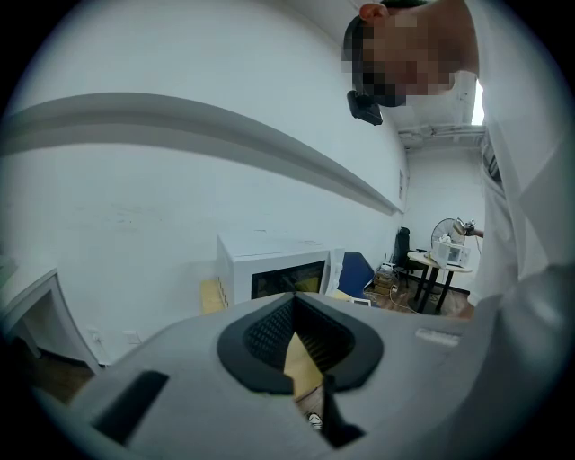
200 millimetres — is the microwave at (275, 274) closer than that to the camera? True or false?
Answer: false
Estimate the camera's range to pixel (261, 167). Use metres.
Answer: 0.707 metres
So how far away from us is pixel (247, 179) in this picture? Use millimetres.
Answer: 670 millimetres
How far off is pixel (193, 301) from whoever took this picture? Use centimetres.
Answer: 56.4 centimetres
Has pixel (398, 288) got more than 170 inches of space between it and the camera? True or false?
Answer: false
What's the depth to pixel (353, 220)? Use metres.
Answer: 1.376 metres
